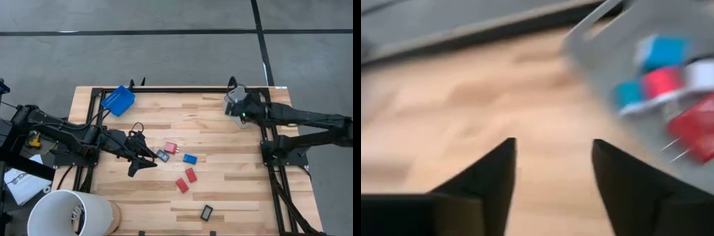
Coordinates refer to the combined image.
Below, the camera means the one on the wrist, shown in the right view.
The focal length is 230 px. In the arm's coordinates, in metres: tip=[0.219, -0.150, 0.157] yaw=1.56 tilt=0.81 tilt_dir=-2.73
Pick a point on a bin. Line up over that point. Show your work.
Bin: at (590, 43)
Going straight down, the gripper lands at: (603, 177)
Error right in the image ≈ 0.006 m (measured in the arm's xy plane; from this camera angle, the point appears left of the landing spot)
Error up in the image ≈ 0.145 m
Image right, in the arm's axes = (cos(yaw), sin(yaw)) = (cos(1.56), sin(1.56)) = (0.011, 1.000)
Image up, in the arm's axes = (-sin(yaw), cos(yaw)) = (-1.000, 0.011)
Move = error right × image right + error up × image up = 0.006 × (0.011, 1.000) + 0.145 × (-1.000, 0.011) = (-0.145, 0.008) m
Target = tip + move = (0.219, -0.150) + (-0.145, 0.008) = (0.074, -0.142) m
Distance to move = √((-0.145)² + 0.008²) = 0.145 m
Lined up already (within 0.02 m)? 0.145 ≥ 0.02, so no
